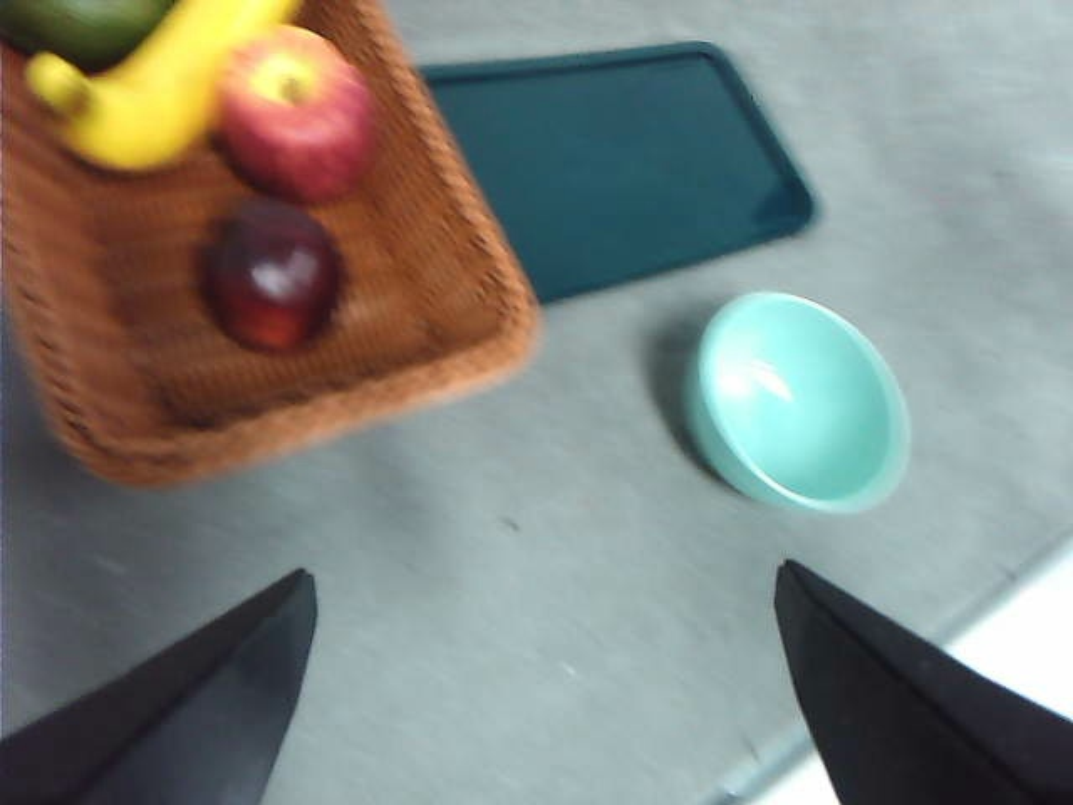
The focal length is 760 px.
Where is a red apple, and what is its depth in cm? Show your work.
Pixel: (297, 114)
Edges: (259, 183), (338, 51)
Span in pixels = √((338 − 259)² + (183 − 51)²) = 154 px
True span ≈ 7.0 cm
Distance from the camera = focal length × true span / span in pixels = 760 × 7.0 / 154 = 34.5 cm
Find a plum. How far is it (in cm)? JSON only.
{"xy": [272, 274], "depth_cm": 30.9}
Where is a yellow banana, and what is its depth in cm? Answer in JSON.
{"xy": [160, 86], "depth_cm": 33.6}
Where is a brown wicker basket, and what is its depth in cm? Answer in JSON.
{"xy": [455, 252], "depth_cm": 37.0}
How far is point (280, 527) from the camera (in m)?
0.339
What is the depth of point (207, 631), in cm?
9.9
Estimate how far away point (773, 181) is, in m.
0.537
